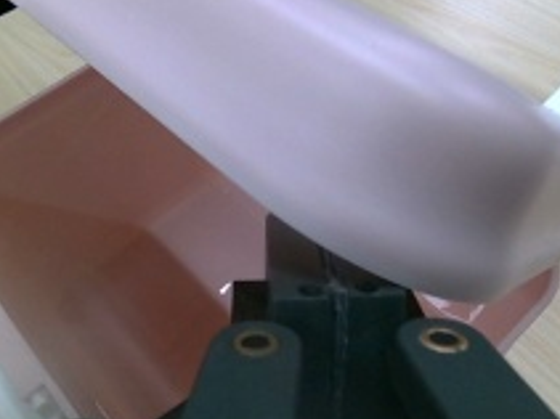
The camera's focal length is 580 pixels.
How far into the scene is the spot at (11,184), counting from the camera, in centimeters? 27.8 centimeters
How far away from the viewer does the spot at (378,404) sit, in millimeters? 83 millimeters
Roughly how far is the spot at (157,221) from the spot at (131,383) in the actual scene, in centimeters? 10.3 centimeters
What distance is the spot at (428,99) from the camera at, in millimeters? 73 millimeters
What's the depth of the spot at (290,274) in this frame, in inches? 3.5 inches
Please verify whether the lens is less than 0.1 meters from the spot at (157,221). No
